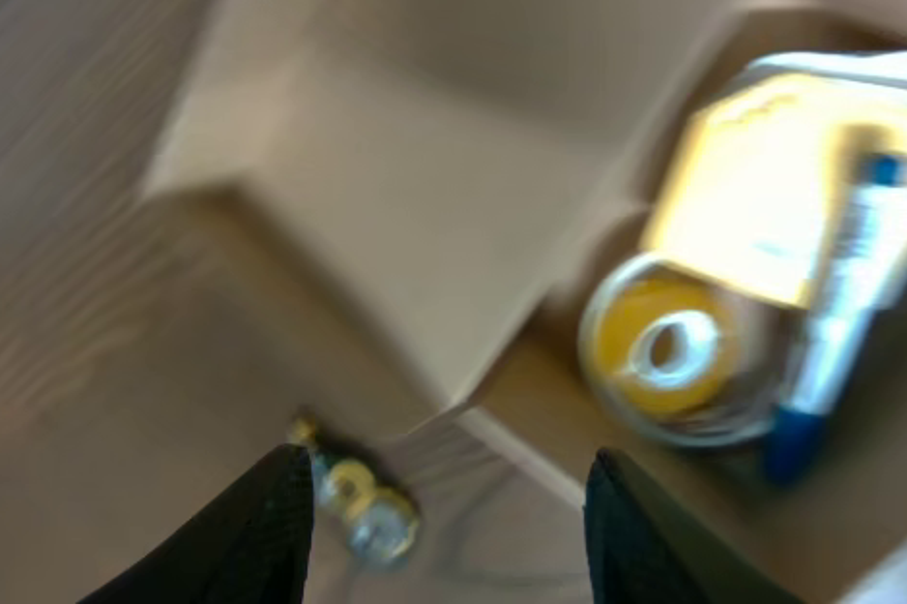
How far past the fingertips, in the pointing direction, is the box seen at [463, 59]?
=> 23.3 cm
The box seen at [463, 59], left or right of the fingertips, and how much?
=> 0.9 cm right
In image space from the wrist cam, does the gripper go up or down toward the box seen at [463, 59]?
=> Up
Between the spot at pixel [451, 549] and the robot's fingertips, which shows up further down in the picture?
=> The spot at pixel [451, 549]
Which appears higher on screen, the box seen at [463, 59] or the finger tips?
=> The box seen at [463, 59]
